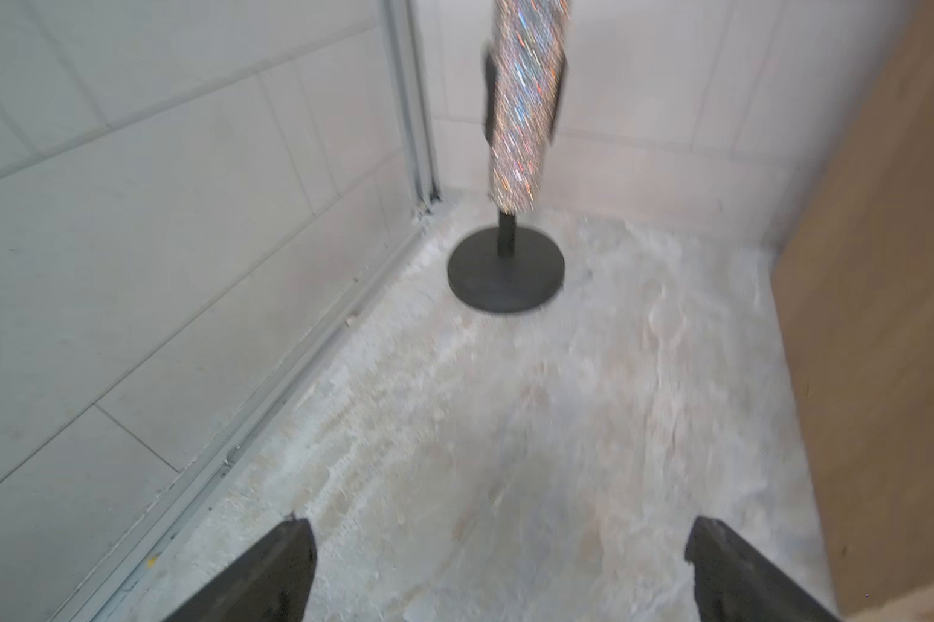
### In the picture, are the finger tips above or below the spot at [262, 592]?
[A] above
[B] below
A

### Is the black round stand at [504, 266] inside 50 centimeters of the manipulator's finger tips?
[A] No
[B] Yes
B

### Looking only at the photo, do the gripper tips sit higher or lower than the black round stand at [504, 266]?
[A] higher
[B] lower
B

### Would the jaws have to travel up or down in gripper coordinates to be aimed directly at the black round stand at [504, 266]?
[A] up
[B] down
B

